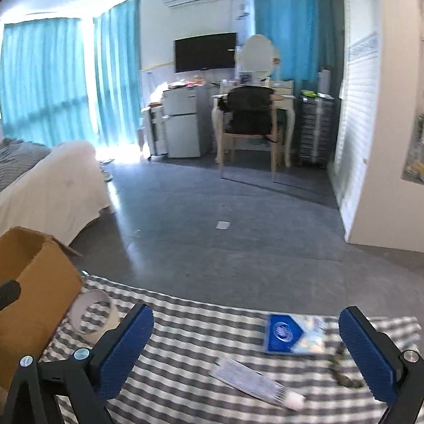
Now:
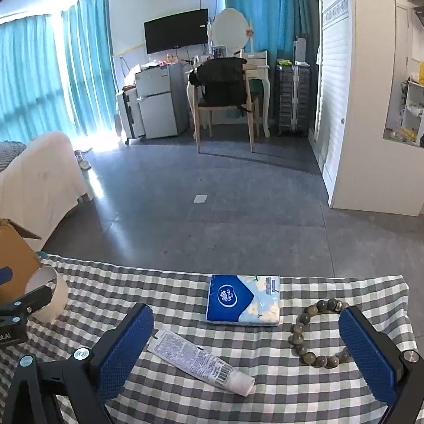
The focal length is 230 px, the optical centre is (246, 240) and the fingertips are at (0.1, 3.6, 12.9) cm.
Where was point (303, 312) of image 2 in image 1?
[339, 345]
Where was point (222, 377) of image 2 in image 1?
[279, 395]
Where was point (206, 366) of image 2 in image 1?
[264, 388]
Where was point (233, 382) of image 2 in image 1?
[288, 399]
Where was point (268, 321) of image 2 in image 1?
[314, 352]
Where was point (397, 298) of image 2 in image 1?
[411, 335]
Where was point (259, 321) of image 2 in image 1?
[307, 352]
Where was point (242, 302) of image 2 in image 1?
[295, 337]
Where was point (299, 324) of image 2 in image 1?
[337, 355]
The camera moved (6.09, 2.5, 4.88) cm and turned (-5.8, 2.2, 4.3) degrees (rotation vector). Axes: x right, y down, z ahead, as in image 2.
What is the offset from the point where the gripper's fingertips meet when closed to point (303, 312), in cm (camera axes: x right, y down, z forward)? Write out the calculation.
Same point in image 1: (339, 345)
Lens distortion: too large to triangulate
Estimated depth ≈ 23.1 cm
Right of the camera ≈ 6.0 cm
Down from the camera ≈ 7.6 cm
Offset = (right, down, depth) - fingertips = (6.0, 7.6, 23.1) - (0.1, 3.6, 12.9) = (5.9, 4.0, 10.2) cm
If I closed now, would that point be between the fingertips? no
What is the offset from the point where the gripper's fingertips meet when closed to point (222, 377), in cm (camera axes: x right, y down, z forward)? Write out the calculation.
Same point in image 1: (279, 395)
Lens distortion: too large to triangulate
Estimated depth ≈ 17.6 cm
Right of the camera ≈ -2.1 cm
Down from the camera ≈ 12.1 cm
Offset = (right, down, depth) - fingertips = (-2.1, 12.1, 17.6) - (0.1, 3.6, 12.9) = (-2.2, 8.5, 4.7) cm
If I closed now, would that point be between the fingertips? no
